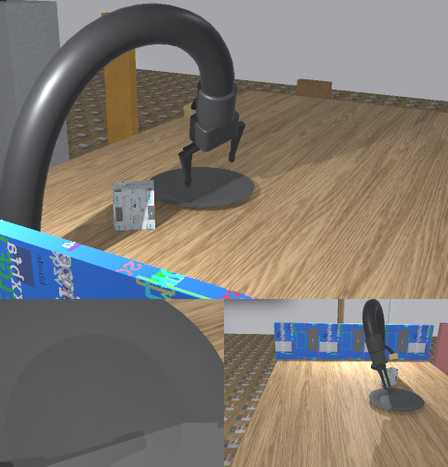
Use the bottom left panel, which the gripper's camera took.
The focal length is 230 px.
### The spot at pixel (174, 357): less than 330 mm from camera? True or false?
true

### Who's farther from the camera here, the spot at pixel (180, 364) or the spot at pixel (215, 328)?
the spot at pixel (215, 328)

### Compare the depth of the spot at pixel (41, 363) and the spot at pixel (152, 314). Which is farther?
the spot at pixel (152, 314)

